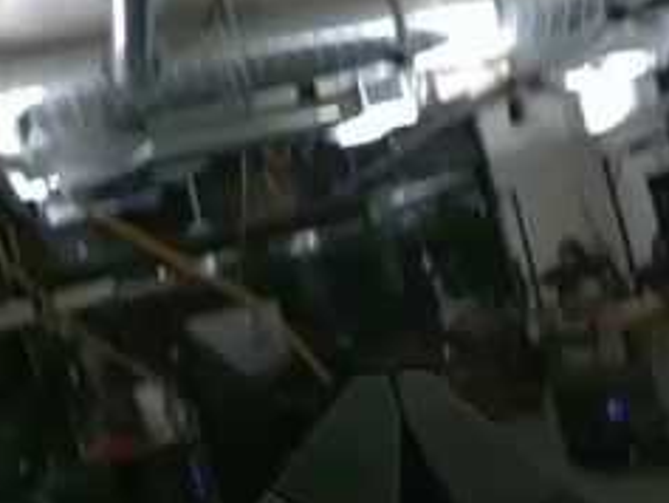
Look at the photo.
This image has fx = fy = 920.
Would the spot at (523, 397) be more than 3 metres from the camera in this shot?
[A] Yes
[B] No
[A] Yes
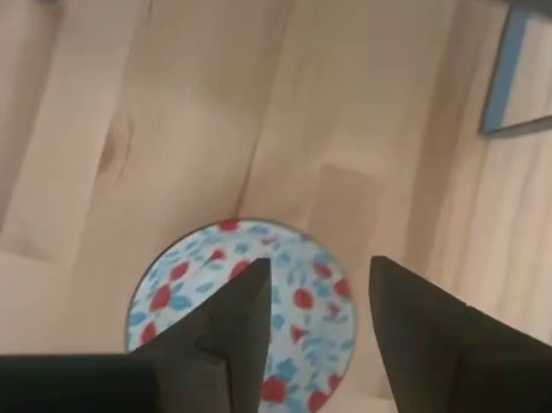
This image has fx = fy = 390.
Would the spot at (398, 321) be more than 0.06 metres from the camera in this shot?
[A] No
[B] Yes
[B] Yes
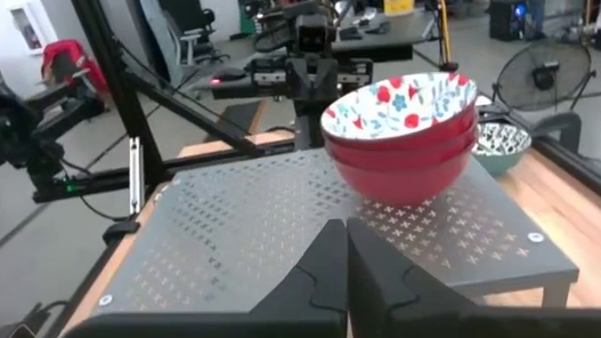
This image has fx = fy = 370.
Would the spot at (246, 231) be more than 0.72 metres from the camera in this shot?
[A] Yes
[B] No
[B] No
